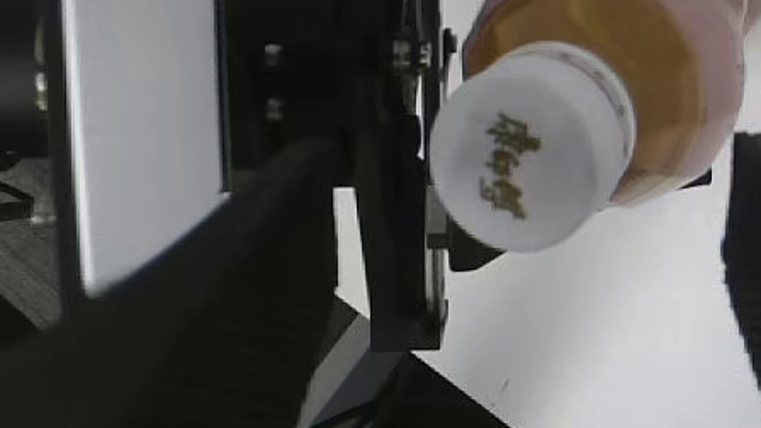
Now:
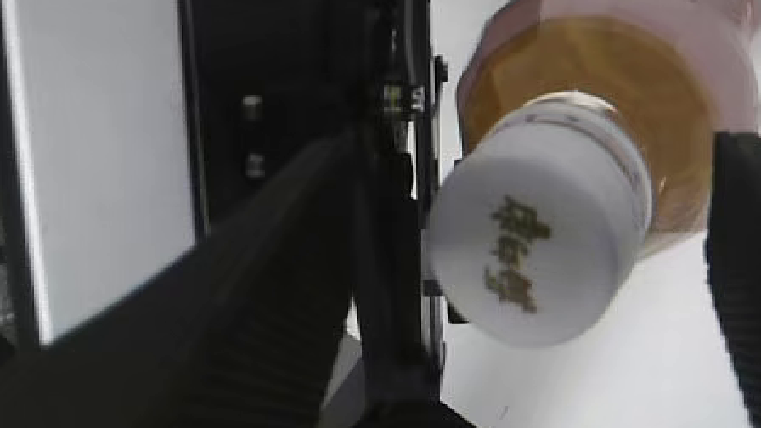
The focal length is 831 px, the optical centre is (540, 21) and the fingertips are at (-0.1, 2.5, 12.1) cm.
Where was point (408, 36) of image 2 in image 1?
out of view
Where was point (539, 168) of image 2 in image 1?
[532, 87]
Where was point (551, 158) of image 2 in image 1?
[543, 81]
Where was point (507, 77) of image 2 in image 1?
[508, 29]
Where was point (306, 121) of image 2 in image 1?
[322, 71]
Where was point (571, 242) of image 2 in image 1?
[558, 154]
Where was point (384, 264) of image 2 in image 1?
[391, 217]
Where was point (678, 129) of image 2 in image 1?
[664, 77]
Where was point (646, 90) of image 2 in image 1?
[636, 44]
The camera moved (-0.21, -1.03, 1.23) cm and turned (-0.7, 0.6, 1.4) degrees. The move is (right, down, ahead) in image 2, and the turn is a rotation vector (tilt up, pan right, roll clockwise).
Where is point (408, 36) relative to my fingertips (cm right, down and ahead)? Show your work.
In image 1: out of view, so can't triangulate
Depth by eye: about 18.0 cm
Right of the camera = (x - centre x) * depth / focal length = (408 - 540) * 18.0 / 831 = -2.9 cm
Down from the camera = (y - centre y) * depth / focal length = (36 - 21) * 18.0 / 831 = 0.3 cm
From the fingertips = (right, down, depth) - fingertips = (-2.9, 0.3, 18.0) - (-0.1, 2.5, 12.1) = (-2.8, -2.2, 5.9) cm
Between the fingers? no
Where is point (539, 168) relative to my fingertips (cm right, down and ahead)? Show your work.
In image 1: (532, 87)
Lens distortion: small
Without the rotation = (532, 87) rotated by (0.7, -0.6, -1.4) degrees = (525, 77)
Disparity in y = 77 - 168 = -91 px
Pixels from centre = 77 - 21 = 56 px
Depth = (focal length * move down - pixels from centre * move ahead) / disparity = (831 * (-1.03) - 56 * 1.23) / (-91) = (-855.93 - 68.88) / (-91) = -924.81 / (-91) = 10.2 cm
Right of the camera = (x - centre x) * depth / focal length = (539 - 540) * 10.2 / 831 = 0.0 cm
Down from the camera = (y - centre y) * depth / focal length = (168 - 21) * 10.2 / 831 = 1.8 cm
From the fingertips = (right, down, depth) - fingertips = (0.0, 1.8, 10.2) - (-0.1, 2.5, 12.1) = (0.1, -0.7, -1.9) cm
Between the fingers? maybe
